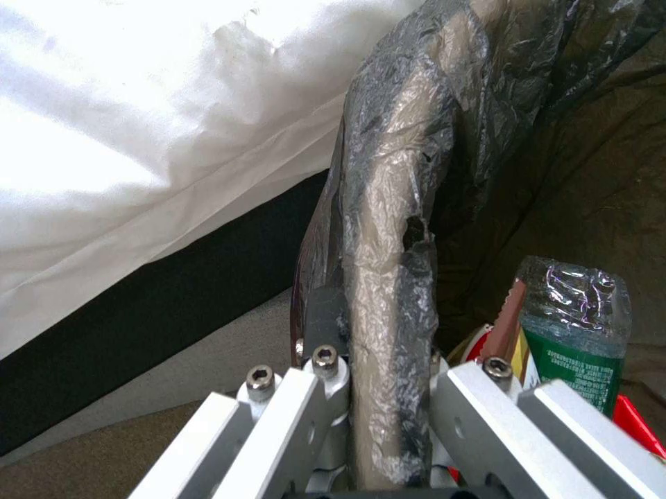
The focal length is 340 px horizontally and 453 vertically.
Query: The spot at pixel [200, 181] vs the spot at pixel [123, 434]: is the first one farther from the camera? (yes/no)
Result: No.
Query: Check whether the distance from the camera to the spot at pixel [100, 440] exceeds 30 inches. (yes/no)
Result: No.
Query: Which object has the greater depth, the spot at pixel [98, 454] or the spot at pixel [499, 122]?
Result: The spot at pixel [98, 454].
Query: What's the distance from my viewpoint to the spot at pixel [500, 132]?
Result: 5.3 inches.
Query: Quick one: depth of the spot at pixel [177, 412]?
Result: 21.3 inches.
